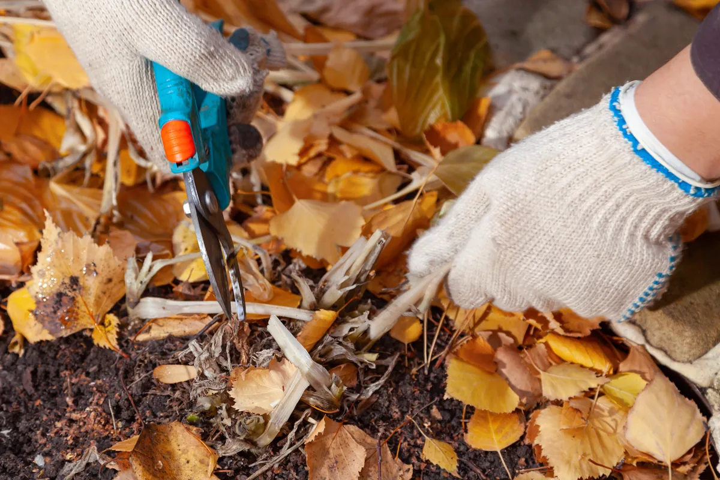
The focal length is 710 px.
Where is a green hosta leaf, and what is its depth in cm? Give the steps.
Position in the image: (463, 166)
Edges: (442, 181), (490, 147)
Span in the image = √((490 − 442)² + (181 − 147)²) = 59 px
Actual span ≈ 4.5 cm
Depth = focal length × actual span / span in the image = 710 × 4.5 / 59 = 54.2 cm
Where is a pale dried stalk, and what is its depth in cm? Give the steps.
Position in the image: (210, 309)
Edges: (135, 306), (312, 312)
Span in the image = √((312 − 135)² + (312 − 306)²) = 177 px
Actual span ≈ 11.9 cm
Depth = focal length × actual span / span in the image = 710 × 11.9 / 177 = 47.7 cm
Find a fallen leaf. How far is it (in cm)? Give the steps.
Position in the image: (75, 282)
Edges: (73, 233), (75, 331)
Span in the image = √((75 − 73)² + (331 − 233)²) = 98 px
Actual span ≈ 6.8 cm
Depth = focal length × actual span / span in the image = 710 × 6.8 / 98 = 49.3 cm
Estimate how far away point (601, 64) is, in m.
0.646
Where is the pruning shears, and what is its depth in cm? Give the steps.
Position in the image: (202, 171)
Edges: (211, 24), (228, 318)
Span in the image = √((228 − 211)² + (318 − 24)²) = 294 px
Actual span ≈ 17.6 cm
Depth = focal length × actual span / span in the image = 710 × 17.6 / 294 = 42.5 cm
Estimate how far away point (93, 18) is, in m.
0.426
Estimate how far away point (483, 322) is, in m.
0.520
